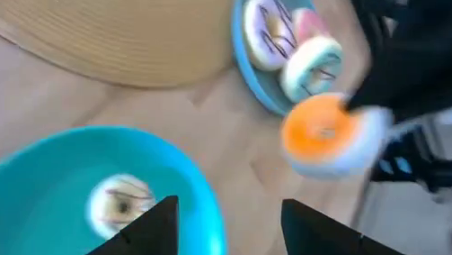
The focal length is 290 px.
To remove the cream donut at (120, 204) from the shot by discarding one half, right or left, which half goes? left
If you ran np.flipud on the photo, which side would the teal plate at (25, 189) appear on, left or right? left
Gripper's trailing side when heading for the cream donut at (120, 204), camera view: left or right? right
